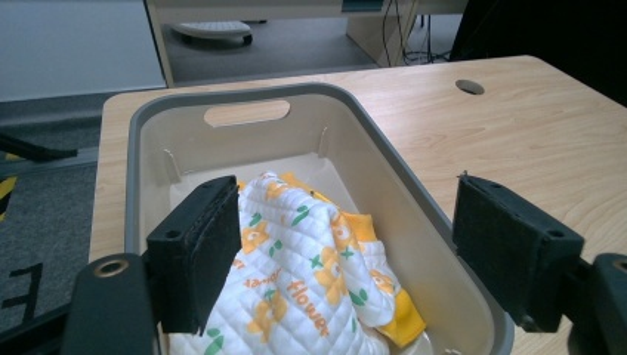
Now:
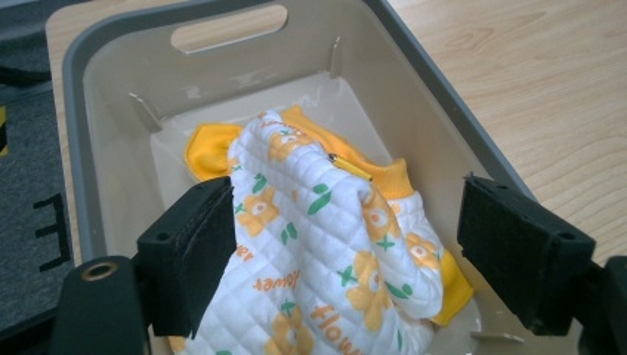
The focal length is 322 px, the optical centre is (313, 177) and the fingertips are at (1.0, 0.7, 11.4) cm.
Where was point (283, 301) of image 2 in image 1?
[266, 291]
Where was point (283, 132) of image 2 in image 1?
[278, 181]
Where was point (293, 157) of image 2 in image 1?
[284, 194]
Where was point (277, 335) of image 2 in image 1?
[258, 316]
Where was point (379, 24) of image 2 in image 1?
[354, 118]
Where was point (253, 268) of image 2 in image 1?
[244, 273]
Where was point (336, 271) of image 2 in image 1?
[308, 258]
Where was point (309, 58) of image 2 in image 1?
[302, 141]
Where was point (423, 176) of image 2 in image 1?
[386, 232]
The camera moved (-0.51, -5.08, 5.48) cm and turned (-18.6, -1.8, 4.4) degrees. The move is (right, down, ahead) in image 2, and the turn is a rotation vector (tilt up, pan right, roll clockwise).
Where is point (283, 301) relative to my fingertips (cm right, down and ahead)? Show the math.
In image 1: (266, 291)
Lens distortion: small
Without the rotation = (266, 291) rotated by (18.6, 1.8, -4.4) degrees = (283, 185)
Parallax in y = 185 - 301 = -116 px
Pixels from centre = 185 - 177 = 8 px
Depth = (focal length * move down - pixels from centre * move ahead) / parallax = (322 * (-5.08) - 8 * 5.48) / (-116) = (-1635.76 - 43.84) / (-116) = -1679.6 / (-116) = 14.5 cm
Right of the camera = (x - centre x) * depth / focal length = (283 - 313) * 14.5 / 322 = -1.4 cm
Down from the camera = (y - centre y) * depth / focal length = (301 - 177) * 14.5 / 322 = 5.6 cm
Offset = (right, down, depth) - fingertips = (-1.4, 5.6, 14.5) - (1.0, 0.7, 11.4) = (-2.4, 4.9, 3.1) cm
Would closing now pinch that exact spot? no
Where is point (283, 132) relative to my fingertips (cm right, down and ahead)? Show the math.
In image 1: (278, 181)
Lens distortion: small
Without the rotation = (278, 181) rotated by (18.6, 1.8, -4.4) degrees = (283, 76)
Parallax in y = 76 - 132 = -56 px
Pixels from centre = 76 - 177 = -101 px
Depth = (focal length * move down - pixels from centre * move ahead) / parallax = (322 * (-5.08) - (-101) * 5.48) / (-56) = (-1635.76 - (-553.48)) / (-56) = -1082.28 / (-56) = 19.3 cm
Right of the camera = (x - centre x) * depth / focal length = (283 - 313) * 19.3 / 322 = -1.8 cm
Down from the camera = (y - centre y) * depth / focal length = (132 - 177) * 19.3 / 322 = -2.7 cm
Offset = (right, down, depth) - fingertips = (-1.8, -2.7, 19.3) - (1.0, 0.7, 11.4) = (-2.8, -3.4, 7.9) cm
Would closing now pinch that exact spot? no
